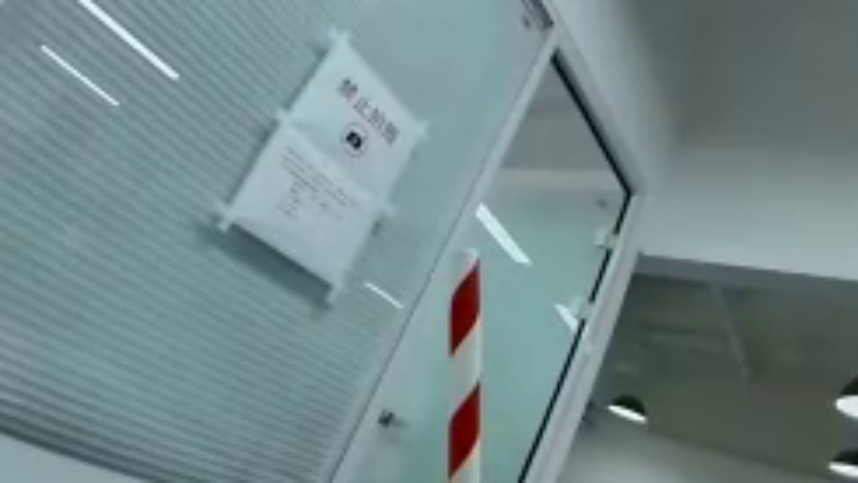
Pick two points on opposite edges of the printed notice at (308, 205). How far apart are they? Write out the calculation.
Actual size ~ 22.6 cm
Edges: (281, 251), (336, 161)
Size in pixels = sqrt((336 - 281)**2 + (251 - 161)**2) = 105 px
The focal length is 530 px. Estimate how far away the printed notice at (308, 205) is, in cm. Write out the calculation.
Distance from the camera = focal length * actual size / size in pixels = 530 * 22.6 / 105 = 114.1 cm
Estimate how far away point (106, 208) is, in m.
0.803
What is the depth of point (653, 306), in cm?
540.2
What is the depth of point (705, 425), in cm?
606.6
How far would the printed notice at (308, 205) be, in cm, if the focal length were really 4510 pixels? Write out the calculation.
Distance from the camera = focal length * actual size / size in pixels = 4510 * 22.6 / 105 = 970.7 cm
